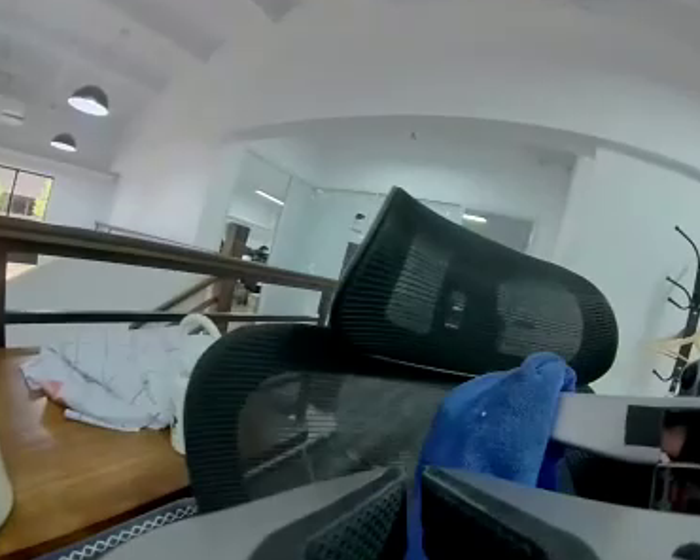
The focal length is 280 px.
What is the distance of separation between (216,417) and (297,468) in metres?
0.078

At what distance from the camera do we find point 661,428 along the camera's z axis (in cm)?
7.0

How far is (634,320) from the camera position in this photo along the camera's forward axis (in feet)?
3.086

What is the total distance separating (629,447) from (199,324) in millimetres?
496

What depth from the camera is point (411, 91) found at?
1.769 meters

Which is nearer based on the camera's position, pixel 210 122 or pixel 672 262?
pixel 672 262

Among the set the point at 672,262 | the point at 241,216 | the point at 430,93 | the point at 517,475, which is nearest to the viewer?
the point at 517,475

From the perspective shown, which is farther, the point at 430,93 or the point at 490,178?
the point at 490,178

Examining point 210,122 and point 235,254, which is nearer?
point 235,254

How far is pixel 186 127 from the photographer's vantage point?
3528mm

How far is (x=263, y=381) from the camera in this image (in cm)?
20.6

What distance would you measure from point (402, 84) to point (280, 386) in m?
2.189

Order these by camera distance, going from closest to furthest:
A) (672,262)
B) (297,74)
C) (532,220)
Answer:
(672,262)
(297,74)
(532,220)

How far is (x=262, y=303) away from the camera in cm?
427.0

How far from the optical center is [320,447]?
0.213 m

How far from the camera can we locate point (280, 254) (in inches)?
177.87

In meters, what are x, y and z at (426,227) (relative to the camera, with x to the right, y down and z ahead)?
(0.066, -0.047, 0.247)

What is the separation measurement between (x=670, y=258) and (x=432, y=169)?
3.003 meters

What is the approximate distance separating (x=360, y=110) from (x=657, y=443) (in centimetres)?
229.3

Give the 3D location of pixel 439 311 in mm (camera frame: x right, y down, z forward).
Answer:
(80, 27, 246)

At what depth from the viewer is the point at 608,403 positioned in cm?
9.3

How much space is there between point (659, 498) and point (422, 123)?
6.903 ft

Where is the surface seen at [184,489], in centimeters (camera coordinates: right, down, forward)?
(-24.3, 27.0, 31.4)
